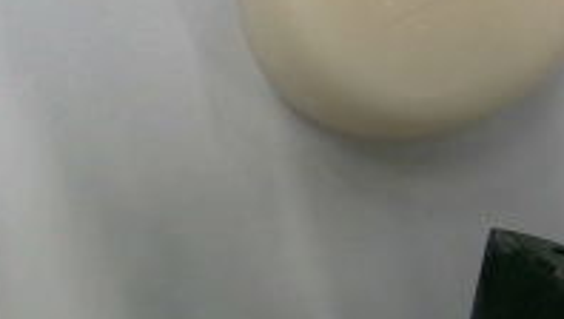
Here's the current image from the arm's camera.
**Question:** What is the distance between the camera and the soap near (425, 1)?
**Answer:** Around 11.9 cm.

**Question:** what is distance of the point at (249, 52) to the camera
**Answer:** I'd say 15.1 cm.

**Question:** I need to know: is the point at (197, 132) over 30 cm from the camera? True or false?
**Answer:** false

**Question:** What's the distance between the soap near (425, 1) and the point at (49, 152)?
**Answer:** 8.6 cm or so.

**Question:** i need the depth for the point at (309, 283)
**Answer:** I'd estimate 15.4 cm.

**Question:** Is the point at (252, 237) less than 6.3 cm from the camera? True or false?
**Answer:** false

